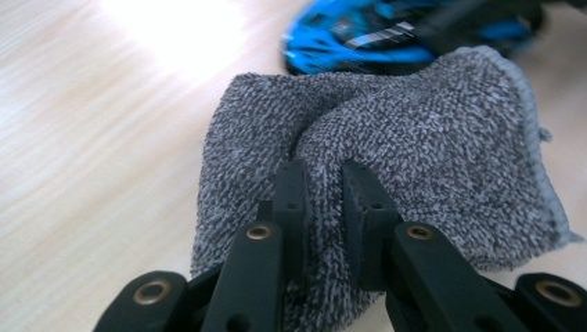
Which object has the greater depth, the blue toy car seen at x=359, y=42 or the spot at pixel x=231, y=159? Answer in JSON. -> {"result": "blue toy car seen at x=359, y=42"}
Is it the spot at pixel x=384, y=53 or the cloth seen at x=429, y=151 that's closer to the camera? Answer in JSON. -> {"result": "cloth seen at x=429, y=151"}
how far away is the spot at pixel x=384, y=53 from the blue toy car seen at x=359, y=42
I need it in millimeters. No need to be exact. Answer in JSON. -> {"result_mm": 17}
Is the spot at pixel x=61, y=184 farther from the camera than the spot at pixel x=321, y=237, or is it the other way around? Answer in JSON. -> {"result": "spot at pixel x=61, y=184"}
